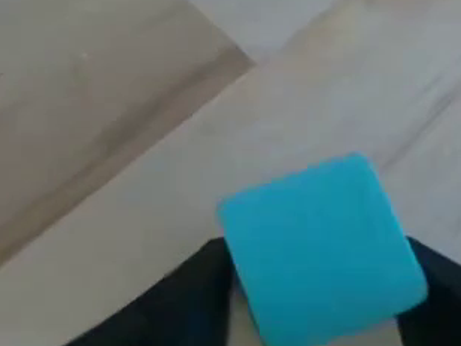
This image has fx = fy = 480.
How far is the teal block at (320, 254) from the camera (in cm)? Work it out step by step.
Real span: about 2.8 cm
Opposite edges: (242, 282), (399, 226)
Span in the image = sqrt((399 - 242)^2 + (282 - 226)^2) = 167 px
Distance = focal length * real span / span in the image = 480 * 2.8 / 167 = 8.0 cm
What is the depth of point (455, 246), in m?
0.114
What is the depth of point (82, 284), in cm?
10.9
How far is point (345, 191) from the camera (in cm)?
8.7
